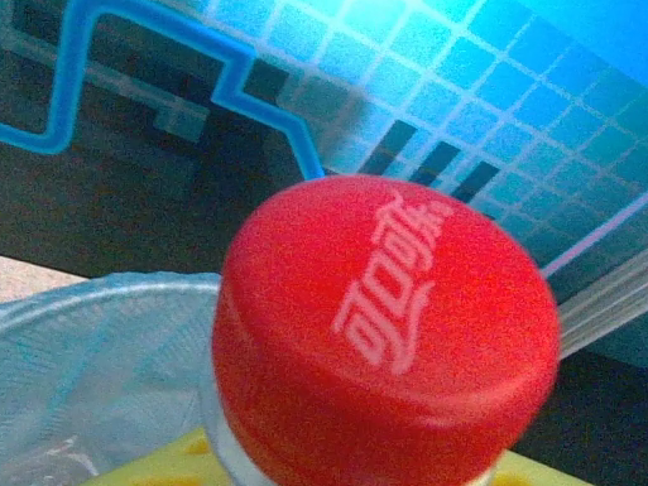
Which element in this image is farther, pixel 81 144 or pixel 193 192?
pixel 193 192

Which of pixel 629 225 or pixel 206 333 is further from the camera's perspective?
pixel 629 225

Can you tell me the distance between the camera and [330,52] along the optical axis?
0.342 metres

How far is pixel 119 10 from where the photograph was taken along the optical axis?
31.5 centimetres

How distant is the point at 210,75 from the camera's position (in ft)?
1.144

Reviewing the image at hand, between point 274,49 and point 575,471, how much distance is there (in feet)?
1.683

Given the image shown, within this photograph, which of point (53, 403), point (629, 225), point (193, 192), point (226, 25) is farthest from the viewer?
point (629, 225)

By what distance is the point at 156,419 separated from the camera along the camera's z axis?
27.2 centimetres

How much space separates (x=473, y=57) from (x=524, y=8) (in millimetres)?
42

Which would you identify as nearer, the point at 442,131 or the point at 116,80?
the point at 116,80

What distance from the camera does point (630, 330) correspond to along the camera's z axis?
514 millimetres

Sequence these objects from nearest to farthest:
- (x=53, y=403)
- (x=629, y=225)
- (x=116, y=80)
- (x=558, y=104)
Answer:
(x=53, y=403) → (x=116, y=80) → (x=558, y=104) → (x=629, y=225)

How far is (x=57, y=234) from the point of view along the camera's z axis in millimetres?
450

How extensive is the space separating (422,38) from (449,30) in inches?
0.69

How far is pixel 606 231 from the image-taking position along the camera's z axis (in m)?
0.477

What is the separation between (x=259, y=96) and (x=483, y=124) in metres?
0.172

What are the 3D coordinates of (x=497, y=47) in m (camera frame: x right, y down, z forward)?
(0.118, -0.133, 0.343)

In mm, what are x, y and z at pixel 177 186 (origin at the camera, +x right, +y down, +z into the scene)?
(-124, -48, 419)

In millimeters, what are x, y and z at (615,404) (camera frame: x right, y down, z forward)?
(300, 167, 502)

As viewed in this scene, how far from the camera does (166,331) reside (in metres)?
0.216

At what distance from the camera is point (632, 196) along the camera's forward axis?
44.4 cm

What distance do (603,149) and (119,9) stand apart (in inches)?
14.77

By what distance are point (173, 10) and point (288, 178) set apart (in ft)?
0.502
